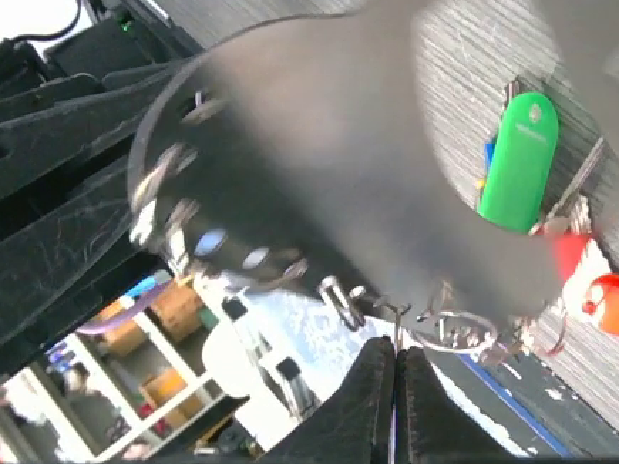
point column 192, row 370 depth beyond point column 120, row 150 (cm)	361.8
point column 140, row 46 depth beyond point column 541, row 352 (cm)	15.6
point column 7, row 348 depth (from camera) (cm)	18.2
